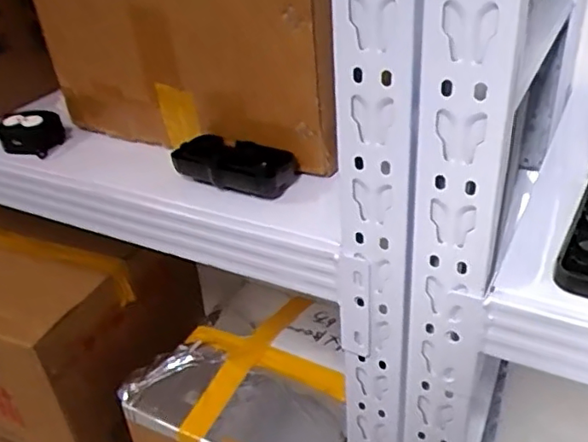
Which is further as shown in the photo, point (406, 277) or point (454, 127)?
point (406, 277)

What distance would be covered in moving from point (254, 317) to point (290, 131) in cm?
60.5

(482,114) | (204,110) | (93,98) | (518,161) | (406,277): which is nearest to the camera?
(482,114)

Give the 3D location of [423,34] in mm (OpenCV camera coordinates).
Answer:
(71, -102, 328)

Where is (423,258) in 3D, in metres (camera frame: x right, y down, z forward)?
(0.087, 0.025, 0.402)

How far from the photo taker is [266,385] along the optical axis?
882mm

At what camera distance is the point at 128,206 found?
1.716ft

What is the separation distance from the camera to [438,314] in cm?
42.1

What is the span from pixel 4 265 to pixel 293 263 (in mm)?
742

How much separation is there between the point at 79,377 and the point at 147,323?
0.448 feet

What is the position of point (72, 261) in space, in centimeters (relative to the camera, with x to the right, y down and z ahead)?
(-36.1, 6.6, 97.4)

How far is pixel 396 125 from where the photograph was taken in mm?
367

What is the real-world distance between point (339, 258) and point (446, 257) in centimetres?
8.2

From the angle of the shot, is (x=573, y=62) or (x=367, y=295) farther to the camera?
(x=573, y=62)

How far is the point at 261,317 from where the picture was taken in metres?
1.056

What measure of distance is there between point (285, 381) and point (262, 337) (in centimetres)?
10.2

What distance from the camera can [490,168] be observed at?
1.148 ft

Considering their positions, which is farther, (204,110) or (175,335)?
(175,335)

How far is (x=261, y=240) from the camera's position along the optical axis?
1.542 ft

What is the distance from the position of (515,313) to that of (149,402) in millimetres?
664

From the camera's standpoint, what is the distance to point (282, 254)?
468mm

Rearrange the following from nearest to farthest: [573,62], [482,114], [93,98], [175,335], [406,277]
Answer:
[482,114], [406,277], [93,98], [573,62], [175,335]

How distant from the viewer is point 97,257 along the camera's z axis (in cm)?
97.1
